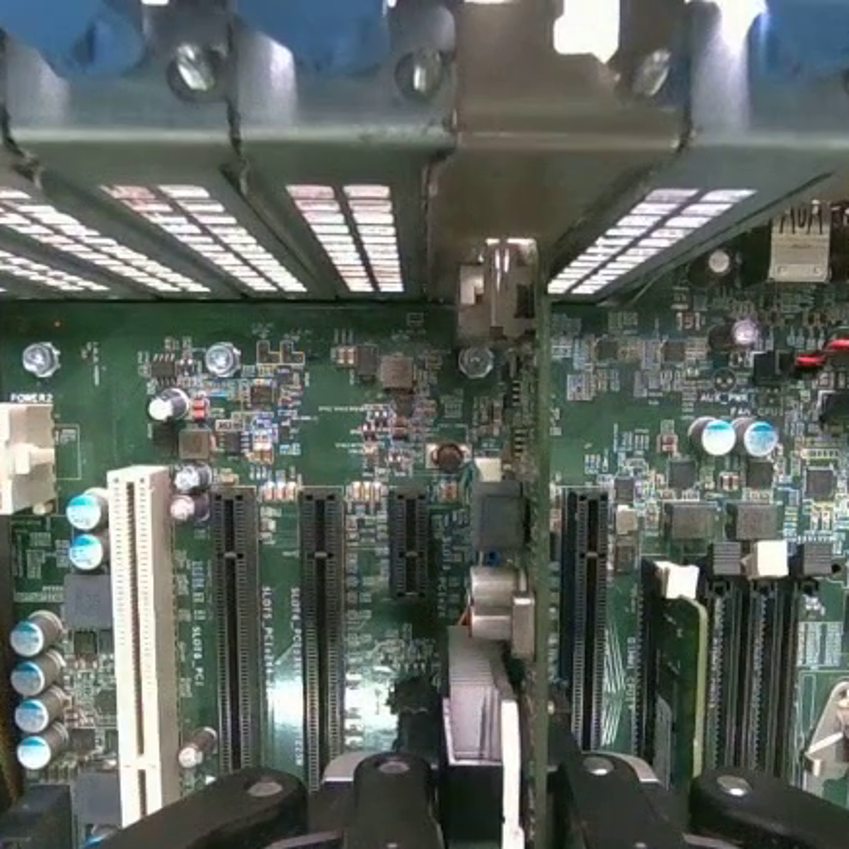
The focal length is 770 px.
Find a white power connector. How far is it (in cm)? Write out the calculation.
Location: (22, 426)
Edge pixels: (1, 403), (1, 513)
Apparent span = 513 − 403 = 110 px
Physical span ≈ 2.3 cm
Distance from the camera = focal length × physical span ÷ apparent span = 770 × 2.3 ÷ 110 = 16.1 cm
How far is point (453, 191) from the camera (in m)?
0.087
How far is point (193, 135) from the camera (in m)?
0.069
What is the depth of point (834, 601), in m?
0.185
